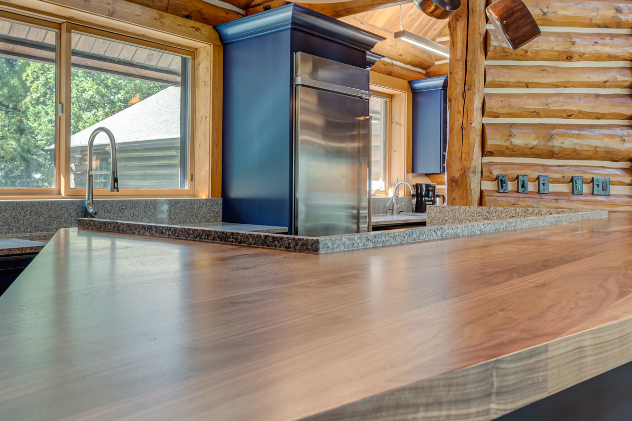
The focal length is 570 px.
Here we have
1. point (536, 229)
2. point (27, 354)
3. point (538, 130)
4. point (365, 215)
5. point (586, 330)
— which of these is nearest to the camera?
point (27, 354)

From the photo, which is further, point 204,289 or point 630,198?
point 630,198

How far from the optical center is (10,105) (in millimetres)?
3189

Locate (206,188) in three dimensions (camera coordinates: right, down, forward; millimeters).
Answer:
(-888, -176, 4435)

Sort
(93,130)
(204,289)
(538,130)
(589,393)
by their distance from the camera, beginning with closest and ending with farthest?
(204,289) < (589,393) < (93,130) < (538,130)

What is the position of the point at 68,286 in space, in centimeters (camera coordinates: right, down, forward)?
(-35, 11, 77)

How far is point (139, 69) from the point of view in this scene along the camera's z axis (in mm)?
4053

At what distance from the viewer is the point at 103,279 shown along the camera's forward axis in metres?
0.85

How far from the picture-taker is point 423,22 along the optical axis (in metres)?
6.39

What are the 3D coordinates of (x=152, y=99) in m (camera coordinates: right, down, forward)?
(-1.28, -0.86, 4.20)

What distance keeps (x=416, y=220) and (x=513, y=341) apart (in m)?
5.03

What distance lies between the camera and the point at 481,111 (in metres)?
4.14

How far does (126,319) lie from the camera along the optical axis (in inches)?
22.0

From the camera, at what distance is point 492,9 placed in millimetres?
2737

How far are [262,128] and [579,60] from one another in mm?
2212

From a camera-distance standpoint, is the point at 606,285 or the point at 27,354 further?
the point at 606,285

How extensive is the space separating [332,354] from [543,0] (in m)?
4.24

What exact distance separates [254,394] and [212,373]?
0.18ft

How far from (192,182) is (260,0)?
1.54 meters

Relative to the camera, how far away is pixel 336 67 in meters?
4.64

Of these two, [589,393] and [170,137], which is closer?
[589,393]

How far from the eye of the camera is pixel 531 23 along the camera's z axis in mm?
2751

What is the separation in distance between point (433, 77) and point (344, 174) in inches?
123
